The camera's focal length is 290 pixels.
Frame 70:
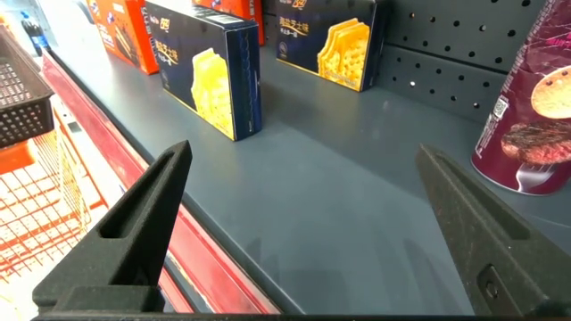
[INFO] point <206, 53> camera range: 258 millimeters
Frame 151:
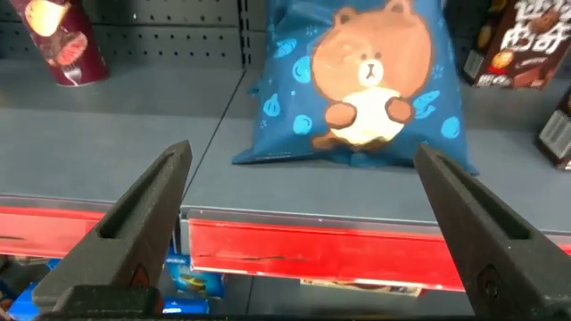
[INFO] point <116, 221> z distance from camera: 81 millimeters
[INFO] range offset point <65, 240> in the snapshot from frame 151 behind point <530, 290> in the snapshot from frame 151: 163 millimeters
